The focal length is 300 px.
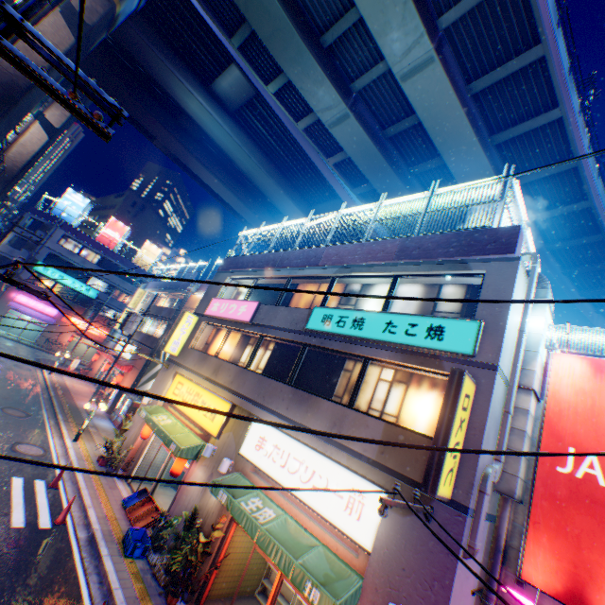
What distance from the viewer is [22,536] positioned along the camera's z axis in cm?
882

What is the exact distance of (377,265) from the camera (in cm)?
1079

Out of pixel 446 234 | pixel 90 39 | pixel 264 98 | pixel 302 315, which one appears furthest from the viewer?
pixel 264 98

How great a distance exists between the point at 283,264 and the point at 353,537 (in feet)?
35.8

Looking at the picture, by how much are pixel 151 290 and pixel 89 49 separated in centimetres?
2300

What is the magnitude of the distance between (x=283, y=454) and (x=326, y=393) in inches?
90.7

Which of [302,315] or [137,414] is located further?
[137,414]

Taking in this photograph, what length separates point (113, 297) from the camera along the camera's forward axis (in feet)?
150

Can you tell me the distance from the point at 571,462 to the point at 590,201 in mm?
19999

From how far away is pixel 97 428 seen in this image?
1950 centimetres

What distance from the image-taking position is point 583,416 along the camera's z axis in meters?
6.70

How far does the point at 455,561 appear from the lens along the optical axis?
564 centimetres

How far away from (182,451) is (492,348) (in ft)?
35.7

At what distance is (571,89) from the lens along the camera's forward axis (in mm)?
16000

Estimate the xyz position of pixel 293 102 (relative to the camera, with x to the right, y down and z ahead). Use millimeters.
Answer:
(-636, -14159, 21422)

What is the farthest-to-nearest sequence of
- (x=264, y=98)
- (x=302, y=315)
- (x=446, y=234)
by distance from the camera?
(x=264, y=98)
(x=302, y=315)
(x=446, y=234)

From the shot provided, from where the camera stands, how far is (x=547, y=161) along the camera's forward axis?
18094 mm

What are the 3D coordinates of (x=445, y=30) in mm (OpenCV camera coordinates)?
(6880, -13055, 14531)

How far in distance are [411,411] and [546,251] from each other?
924 inches

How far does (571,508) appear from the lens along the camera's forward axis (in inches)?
242

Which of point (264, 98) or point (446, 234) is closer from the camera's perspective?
point (446, 234)

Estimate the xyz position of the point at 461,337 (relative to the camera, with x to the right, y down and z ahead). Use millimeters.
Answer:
(3986, 887, 7570)

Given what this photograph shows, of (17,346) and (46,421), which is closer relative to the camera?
(46,421)
